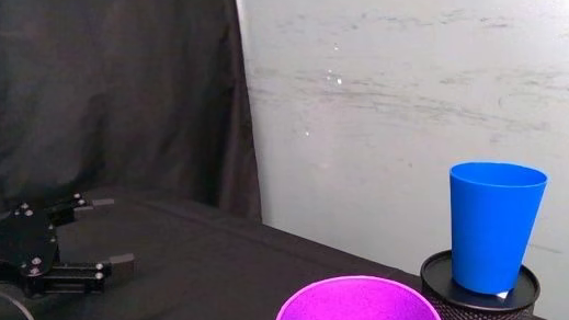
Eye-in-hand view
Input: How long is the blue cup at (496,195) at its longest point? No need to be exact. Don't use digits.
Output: Ten centimetres.
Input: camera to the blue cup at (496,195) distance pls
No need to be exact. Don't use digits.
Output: Twenty-seven centimetres.
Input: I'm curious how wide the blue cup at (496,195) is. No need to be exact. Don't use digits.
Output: Five centimetres.
